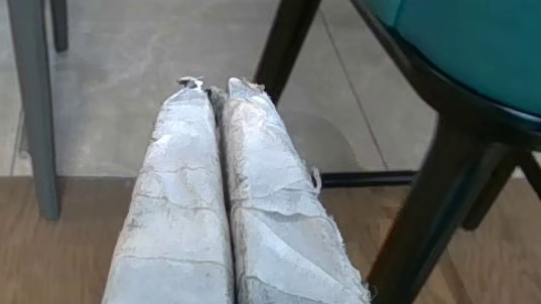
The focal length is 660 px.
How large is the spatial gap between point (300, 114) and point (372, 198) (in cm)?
21.6

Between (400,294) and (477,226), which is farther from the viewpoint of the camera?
(477,226)

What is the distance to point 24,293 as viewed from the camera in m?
0.836

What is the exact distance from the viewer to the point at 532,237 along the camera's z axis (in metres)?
1.085

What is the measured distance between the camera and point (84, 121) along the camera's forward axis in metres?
1.090

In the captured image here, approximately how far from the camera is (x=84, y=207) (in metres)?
0.957

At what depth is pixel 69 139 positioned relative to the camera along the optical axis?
41.44 inches

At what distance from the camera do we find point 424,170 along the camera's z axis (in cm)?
45.7

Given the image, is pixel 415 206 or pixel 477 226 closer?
pixel 415 206

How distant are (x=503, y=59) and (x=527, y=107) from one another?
30mm

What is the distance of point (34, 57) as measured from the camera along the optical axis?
729 millimetres

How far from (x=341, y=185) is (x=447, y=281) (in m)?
0.224

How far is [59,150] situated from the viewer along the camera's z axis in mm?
1030

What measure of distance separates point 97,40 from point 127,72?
11.8 centimetres

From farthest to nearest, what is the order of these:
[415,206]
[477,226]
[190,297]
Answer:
1. [477,226]
2. [415,206]
3. [190,297]

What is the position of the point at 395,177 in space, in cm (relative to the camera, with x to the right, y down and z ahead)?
(16.5, 3.4, 93.3)

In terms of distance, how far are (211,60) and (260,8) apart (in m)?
0.229

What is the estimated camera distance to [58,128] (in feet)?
3.499

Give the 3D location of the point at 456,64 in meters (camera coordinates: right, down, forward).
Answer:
(0.094, -0.046, 0.359)

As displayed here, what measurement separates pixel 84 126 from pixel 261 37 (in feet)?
1.474

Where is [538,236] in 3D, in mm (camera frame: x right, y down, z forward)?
(405, 129, 1091)

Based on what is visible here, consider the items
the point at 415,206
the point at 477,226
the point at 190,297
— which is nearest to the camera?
the point at 190,297

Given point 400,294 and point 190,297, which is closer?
point 190,297
